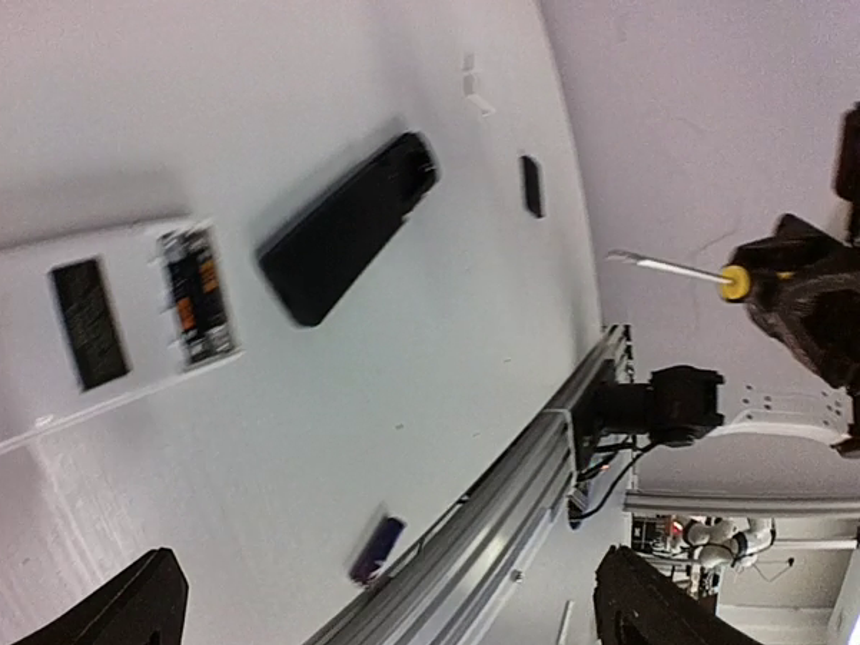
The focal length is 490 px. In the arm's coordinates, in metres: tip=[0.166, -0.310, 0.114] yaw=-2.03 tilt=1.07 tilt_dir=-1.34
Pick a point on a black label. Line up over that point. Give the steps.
Black label: pixel (79, 286)
Going straight down, the gripper lands at: (149, 506)
Error right in the image ≈ -0.037 m
Error up in the image ≈ 0.070 m
Image right, in the arm's axes = (cos(yaw), sin(yaw)) = (cos(-2.03), sin(-2.03)) = (-0.443, -0.896)
Image up, in the arm's axes = (-sin(yaw), cos(yaw)) = (0.896, -0.443)
Move = error right * image right + error up * image up = -0.037 * (-0.443, -0.896) + 0.070 * (0.896, -0.443) = (0.079, 0.002) m
Goal = tip + move = (0.166, -0.310) + (0.079, 0.002) = (0.245, -0.308) m
Distance to move = sqrt(0.079^2 + 0.002^2) = 0.079 m
Already lined up (within 0.02 m)? 0.079 >= 0.02, so no
